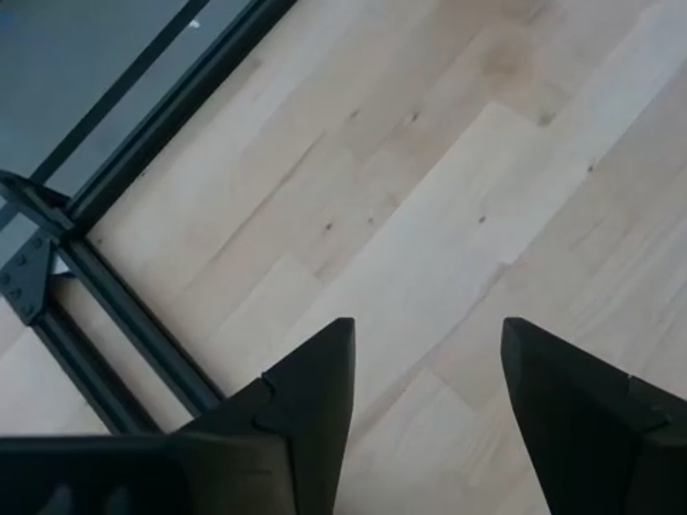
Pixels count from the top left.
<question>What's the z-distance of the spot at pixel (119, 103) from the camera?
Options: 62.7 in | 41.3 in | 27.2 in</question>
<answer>62.7 in</answer>
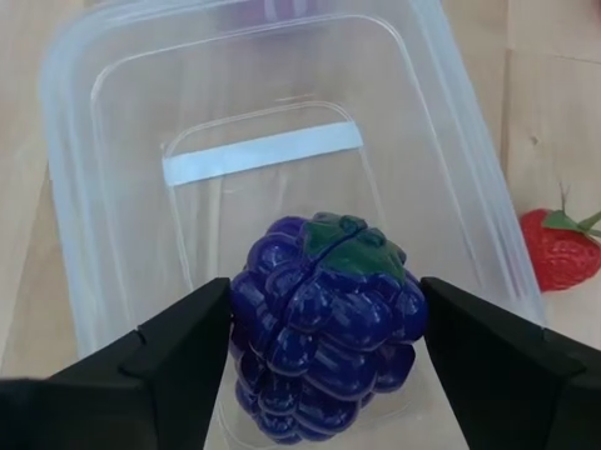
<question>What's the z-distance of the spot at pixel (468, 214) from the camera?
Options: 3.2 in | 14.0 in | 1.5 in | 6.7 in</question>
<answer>6.7 in</answer>
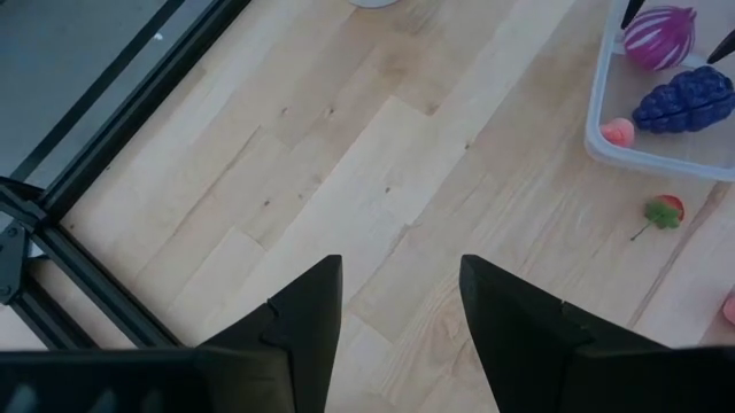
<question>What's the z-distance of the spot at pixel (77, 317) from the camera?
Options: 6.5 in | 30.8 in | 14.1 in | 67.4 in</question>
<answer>14.1 in</answer>
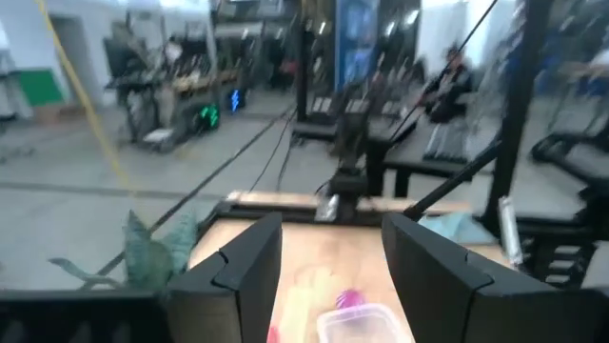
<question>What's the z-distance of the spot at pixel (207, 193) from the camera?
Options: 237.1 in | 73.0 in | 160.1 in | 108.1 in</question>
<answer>108.1 in</answer>
